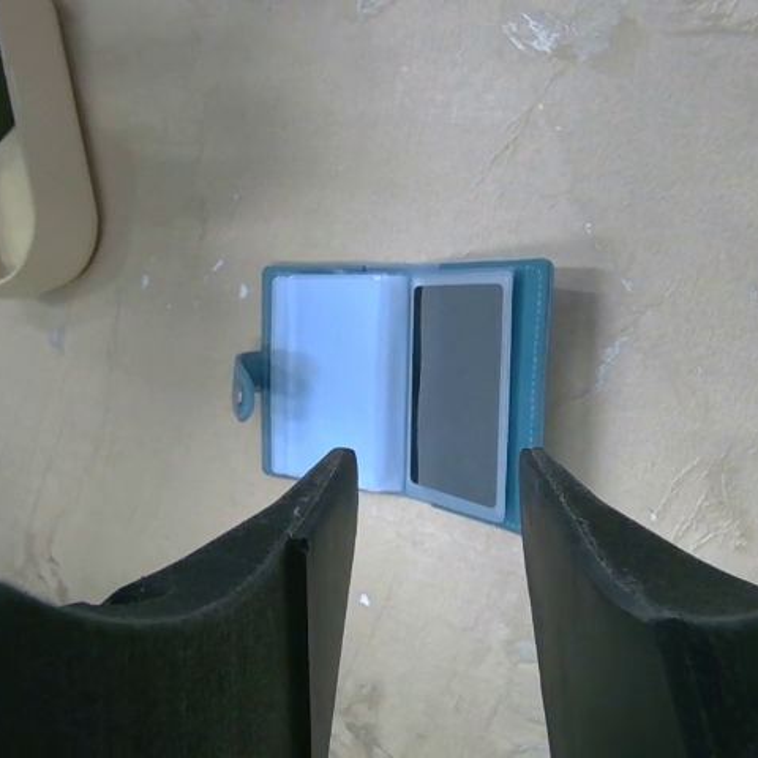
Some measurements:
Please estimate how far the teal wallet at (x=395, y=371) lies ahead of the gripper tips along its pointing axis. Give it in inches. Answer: 4.4 in
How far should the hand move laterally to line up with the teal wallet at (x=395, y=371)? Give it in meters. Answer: 0.019 m to the left
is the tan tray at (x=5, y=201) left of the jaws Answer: yes
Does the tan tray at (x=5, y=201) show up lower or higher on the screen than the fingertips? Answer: higher
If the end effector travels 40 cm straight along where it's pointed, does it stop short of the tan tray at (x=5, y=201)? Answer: no
